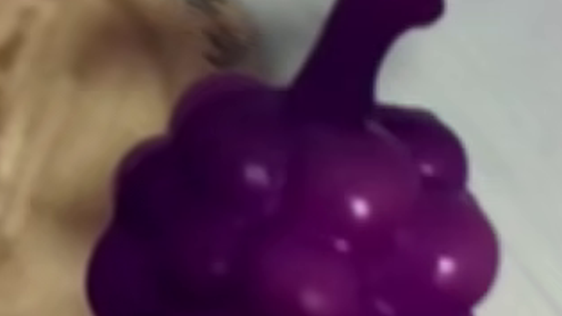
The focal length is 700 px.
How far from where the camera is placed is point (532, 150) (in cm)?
40.2

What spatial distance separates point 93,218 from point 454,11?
24.1 centimetres

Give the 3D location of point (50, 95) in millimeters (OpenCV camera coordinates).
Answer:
(-128, -36, 372)

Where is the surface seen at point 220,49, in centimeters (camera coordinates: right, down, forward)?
(-3.3, -6.0, 37.8)

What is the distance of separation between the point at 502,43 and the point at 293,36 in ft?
0.420

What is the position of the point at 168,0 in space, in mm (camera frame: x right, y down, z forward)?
(-63, -88, 379)

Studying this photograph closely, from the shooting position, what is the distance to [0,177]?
36.6 cm

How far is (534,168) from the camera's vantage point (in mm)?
401

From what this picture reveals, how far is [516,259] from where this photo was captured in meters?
0.395

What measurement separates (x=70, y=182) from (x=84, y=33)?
0.276ft

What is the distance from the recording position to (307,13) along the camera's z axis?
1.290ft

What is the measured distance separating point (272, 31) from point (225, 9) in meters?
0.030

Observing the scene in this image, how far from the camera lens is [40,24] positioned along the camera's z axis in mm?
375

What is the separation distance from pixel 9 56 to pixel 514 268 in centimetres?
32.0

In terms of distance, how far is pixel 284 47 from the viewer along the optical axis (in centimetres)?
39.0

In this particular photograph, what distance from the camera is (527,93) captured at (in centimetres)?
40.4

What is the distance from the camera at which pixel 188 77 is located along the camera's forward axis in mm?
377
